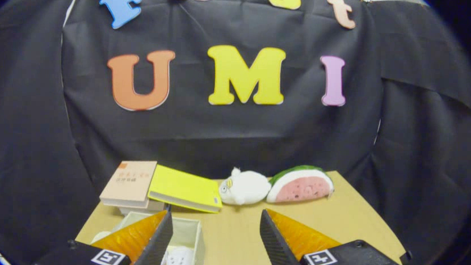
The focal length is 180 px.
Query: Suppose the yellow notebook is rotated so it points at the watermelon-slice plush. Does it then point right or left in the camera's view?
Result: Right.
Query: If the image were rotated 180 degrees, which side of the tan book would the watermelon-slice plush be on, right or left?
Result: Left.
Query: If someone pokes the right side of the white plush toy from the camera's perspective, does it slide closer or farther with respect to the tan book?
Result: Closer.
